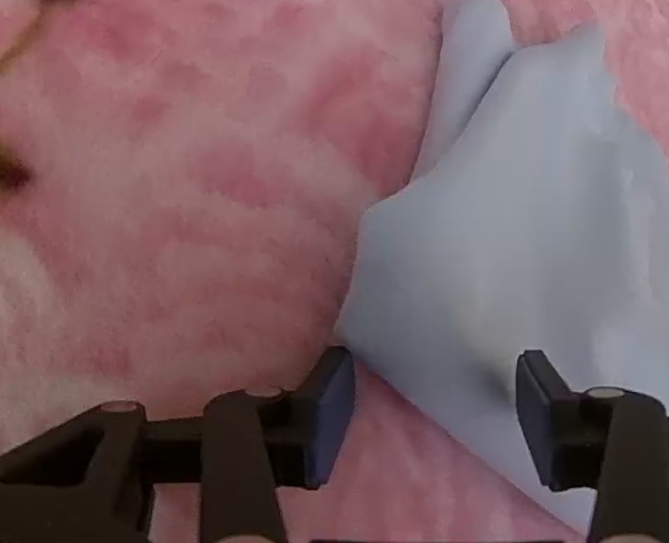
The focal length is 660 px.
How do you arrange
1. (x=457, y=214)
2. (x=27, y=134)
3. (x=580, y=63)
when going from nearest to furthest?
(x=27, y=134)
(x=457, y=214)
(x=580, y=63)

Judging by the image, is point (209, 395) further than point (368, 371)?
No

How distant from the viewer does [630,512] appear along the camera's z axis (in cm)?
6.7

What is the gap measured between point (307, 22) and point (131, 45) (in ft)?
0.229

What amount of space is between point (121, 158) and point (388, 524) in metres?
0.104

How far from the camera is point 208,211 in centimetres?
15.3

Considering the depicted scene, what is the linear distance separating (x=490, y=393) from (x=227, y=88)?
0.346ft

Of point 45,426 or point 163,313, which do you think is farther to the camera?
point 163,313

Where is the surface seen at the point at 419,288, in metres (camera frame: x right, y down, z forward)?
(0.022, 0.004, 0.170)

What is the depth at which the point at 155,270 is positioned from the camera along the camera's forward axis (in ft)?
0.452

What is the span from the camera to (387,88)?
8.52 inches

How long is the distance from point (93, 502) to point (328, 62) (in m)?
0.161

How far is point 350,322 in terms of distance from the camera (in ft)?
0.539

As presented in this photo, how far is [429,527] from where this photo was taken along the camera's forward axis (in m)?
0.157

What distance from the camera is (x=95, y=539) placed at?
0.065 meters

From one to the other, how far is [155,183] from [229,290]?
29 millimetres

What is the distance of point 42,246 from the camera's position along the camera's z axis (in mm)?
121

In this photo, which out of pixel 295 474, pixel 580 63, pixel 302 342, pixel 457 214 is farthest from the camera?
pixel 580 63

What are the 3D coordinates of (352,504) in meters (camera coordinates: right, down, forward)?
(0.003, 0.054, 0.147)

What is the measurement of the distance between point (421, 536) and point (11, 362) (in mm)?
103

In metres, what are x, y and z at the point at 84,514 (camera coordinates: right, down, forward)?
(-0.030, 0.028, 0.069)

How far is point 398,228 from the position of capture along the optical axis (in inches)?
6.87

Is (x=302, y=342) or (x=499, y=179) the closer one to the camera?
(x=302, y=342)
